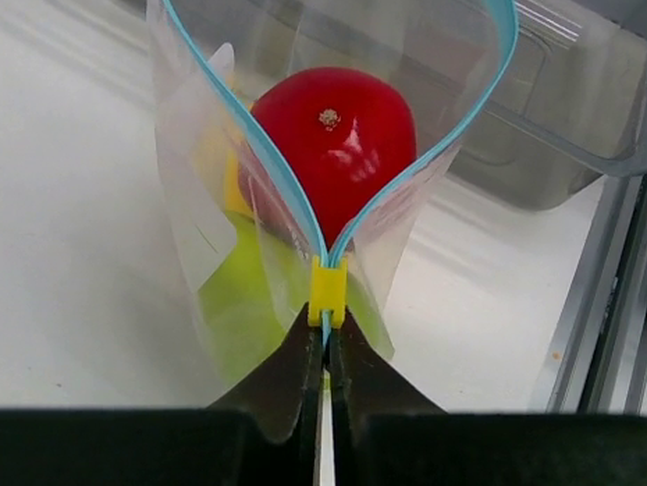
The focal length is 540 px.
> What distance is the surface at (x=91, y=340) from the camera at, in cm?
About 27.3 cm
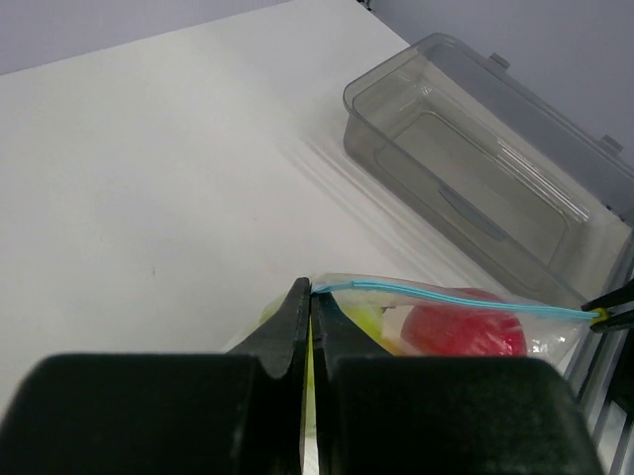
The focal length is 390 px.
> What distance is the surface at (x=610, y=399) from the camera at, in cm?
About 45.6 cm
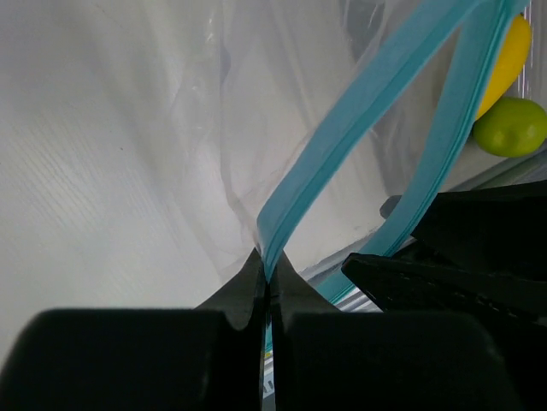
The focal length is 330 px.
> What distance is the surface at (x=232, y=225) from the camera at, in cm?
About 36.1 cm
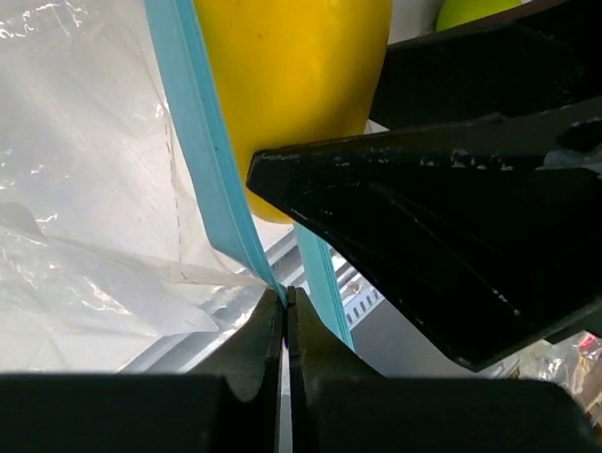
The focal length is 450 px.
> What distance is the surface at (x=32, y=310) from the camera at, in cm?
About 30.9 cm
